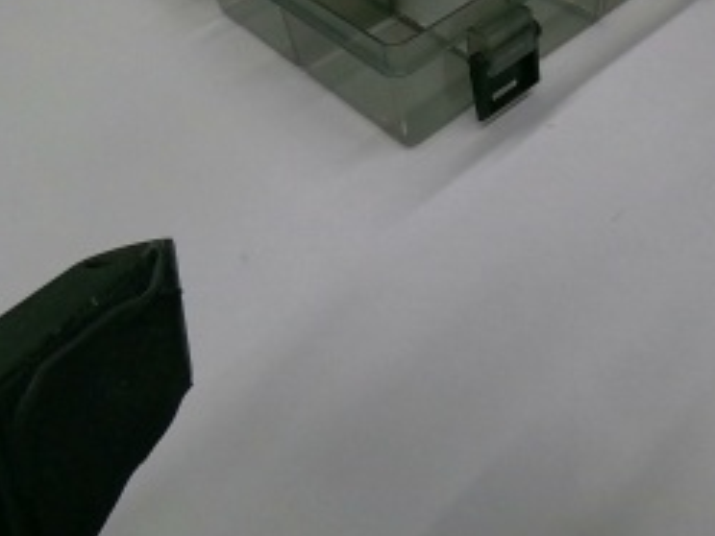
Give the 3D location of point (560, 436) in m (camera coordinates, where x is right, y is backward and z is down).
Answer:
(0.049, -0.146, 0.041)

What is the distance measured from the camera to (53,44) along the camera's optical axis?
285 mm

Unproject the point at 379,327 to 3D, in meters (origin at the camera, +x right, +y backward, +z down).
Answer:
(0.006, -0.173, 0.016)

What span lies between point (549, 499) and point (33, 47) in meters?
0.276

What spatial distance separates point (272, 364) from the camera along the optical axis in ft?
0.570

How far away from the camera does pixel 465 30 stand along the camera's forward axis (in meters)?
0.183

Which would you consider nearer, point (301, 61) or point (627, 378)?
point (627, 378)

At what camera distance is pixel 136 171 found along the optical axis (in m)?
0.229

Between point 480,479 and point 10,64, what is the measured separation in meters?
0.258

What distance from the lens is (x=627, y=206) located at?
0.589 ft

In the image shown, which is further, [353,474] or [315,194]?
[315,194]

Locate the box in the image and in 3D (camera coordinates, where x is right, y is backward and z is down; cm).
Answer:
(312,15), at (-1.3, -19.9, -7.9)

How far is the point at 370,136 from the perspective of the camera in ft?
0.711

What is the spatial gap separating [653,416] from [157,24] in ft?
0.824

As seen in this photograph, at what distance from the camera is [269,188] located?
0.695 ft

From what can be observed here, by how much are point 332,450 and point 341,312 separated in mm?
39

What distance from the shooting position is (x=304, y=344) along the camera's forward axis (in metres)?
0.175

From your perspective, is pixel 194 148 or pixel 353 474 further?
pixel 194 148
